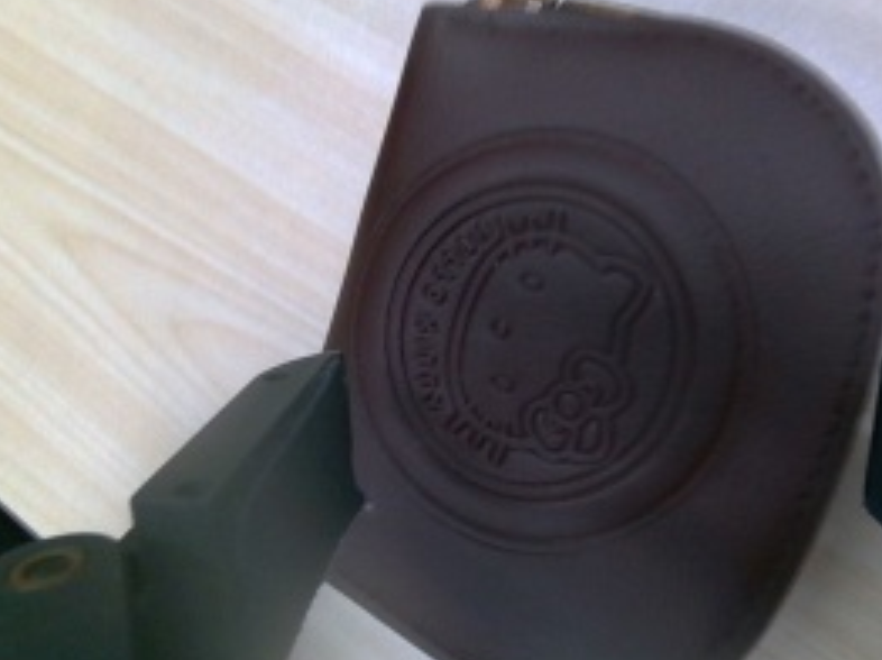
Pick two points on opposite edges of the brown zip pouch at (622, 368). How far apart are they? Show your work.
Real size ≈ 8.2 cm
Opposite edges: (345, 291), (851, 432)
Size in the image = √((851 − 345)² + (432 − 291)²) = 525 px
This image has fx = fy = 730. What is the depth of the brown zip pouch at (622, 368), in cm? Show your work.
Distance from the camera = focal length × real size / size in the image = 730 × 8.2 / 525 = 11.4 cm
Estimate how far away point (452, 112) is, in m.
0.116
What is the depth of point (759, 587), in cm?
10.5
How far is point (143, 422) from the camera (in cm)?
17.3
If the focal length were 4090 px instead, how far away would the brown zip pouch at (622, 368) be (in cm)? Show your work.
Distance from the camera = focal length × real size / size in the image = 4090 × 8.2 / 525 = 63.9 cm
